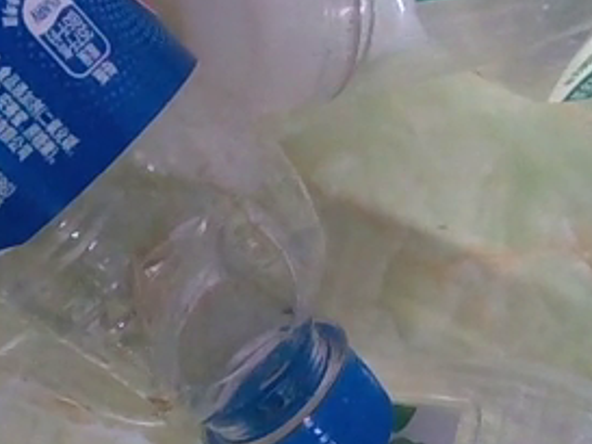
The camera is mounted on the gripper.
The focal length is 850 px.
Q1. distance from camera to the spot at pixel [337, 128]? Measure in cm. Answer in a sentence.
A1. In this image, the depth of the spot at pixel [337, 128] is roughly 19.7 cm.

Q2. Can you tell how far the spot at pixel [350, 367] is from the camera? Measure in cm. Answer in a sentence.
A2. From the lens, the spot at pixel [350, 367] is about 15.0 cm away.

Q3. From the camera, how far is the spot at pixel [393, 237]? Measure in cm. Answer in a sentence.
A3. Seen from the camera, the spot at pixel [393, 237] lies at a depth of 20.0 cm.

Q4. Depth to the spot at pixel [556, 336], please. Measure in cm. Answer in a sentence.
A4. The z-distance from the camera to the spot at pixel [556, 336] is 21.7 cm.

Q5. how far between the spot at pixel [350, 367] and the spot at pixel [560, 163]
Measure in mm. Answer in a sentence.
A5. The real-world distance between the spot at pixel [350, 367] and the spot at pixel [560, 163] is approximately 103 mm.

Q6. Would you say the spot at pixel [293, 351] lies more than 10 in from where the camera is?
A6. No.

